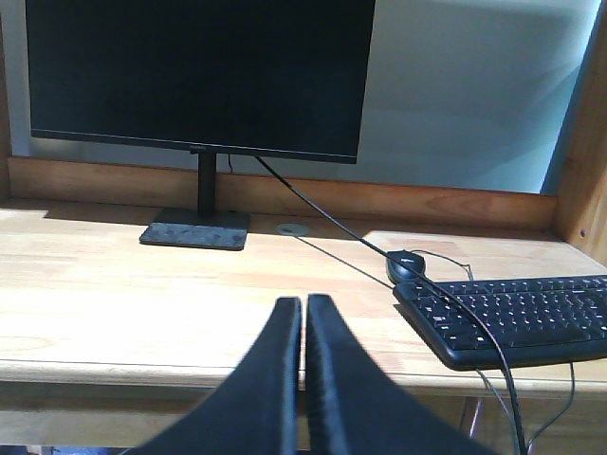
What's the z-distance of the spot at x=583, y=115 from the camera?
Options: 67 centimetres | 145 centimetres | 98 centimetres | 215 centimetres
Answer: 98 centimetres
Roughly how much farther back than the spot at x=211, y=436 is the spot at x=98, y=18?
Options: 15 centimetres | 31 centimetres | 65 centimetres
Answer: 65 centimetres
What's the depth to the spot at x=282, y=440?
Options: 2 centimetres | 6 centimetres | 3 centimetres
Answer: 6 centimetres
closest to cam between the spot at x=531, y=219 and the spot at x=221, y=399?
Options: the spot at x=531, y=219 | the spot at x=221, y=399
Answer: the spot at x=221, y=399
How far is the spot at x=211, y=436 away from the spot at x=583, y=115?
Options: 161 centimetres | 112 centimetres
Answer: 112 centimetres
